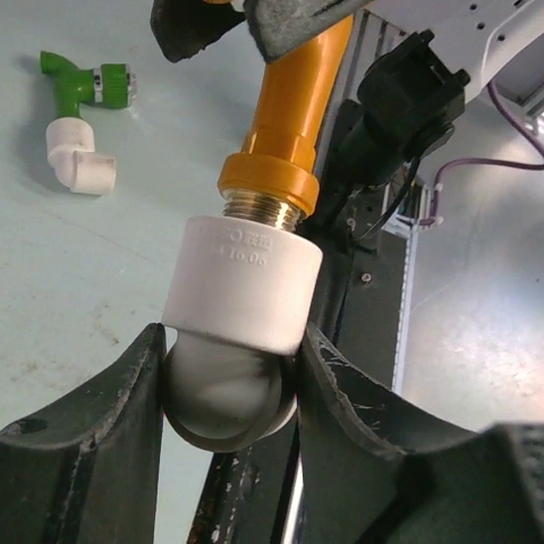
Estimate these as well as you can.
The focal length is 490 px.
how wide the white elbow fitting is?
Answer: My estimate is 1.3 inches.
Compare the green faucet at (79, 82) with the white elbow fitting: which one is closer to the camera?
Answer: The white elbow fitting is closer to the camera.
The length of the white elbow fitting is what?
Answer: About 2.3 inches, I think.
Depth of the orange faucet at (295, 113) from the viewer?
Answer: It's 5.0 inches away.
